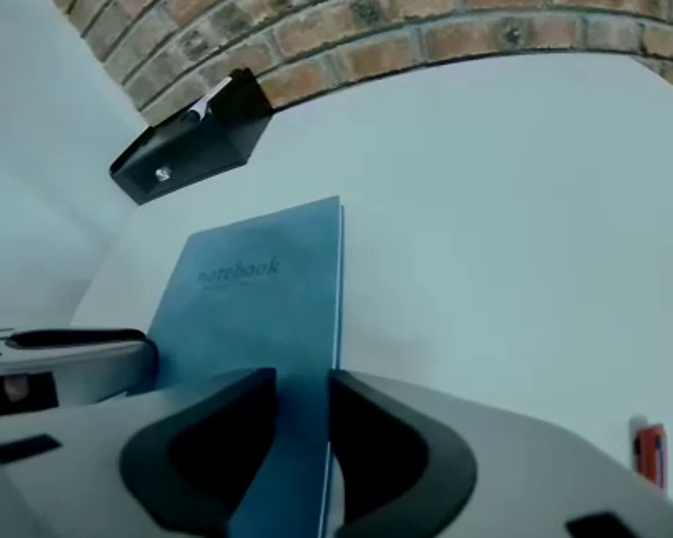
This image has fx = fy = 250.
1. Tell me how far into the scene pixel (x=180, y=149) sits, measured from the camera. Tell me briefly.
Maybe 25.1 cm.
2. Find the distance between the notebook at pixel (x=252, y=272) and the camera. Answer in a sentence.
Its depth is about 15.6 cm.
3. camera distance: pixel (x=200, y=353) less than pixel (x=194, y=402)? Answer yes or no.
No.
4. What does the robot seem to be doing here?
It seems to be reaching for an item lying on the white surface, perhaps to pick it up or move it.
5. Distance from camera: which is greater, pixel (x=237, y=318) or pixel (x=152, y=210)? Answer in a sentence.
Pixel (x=152, y=210) is the farther one.
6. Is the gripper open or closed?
The gripper is open, with a gap between its two dark fingertips.
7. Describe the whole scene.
A blue notebook lies on a white surface, with the dark tips of a gripper over its lower part. A black object with a shiny round stud sits near the back, and a small red item is at the right edge. Behind the surface is a brick-patterned wall or floor, and part of another device shows at the left.
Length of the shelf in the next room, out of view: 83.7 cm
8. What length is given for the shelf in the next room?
83.7 cm
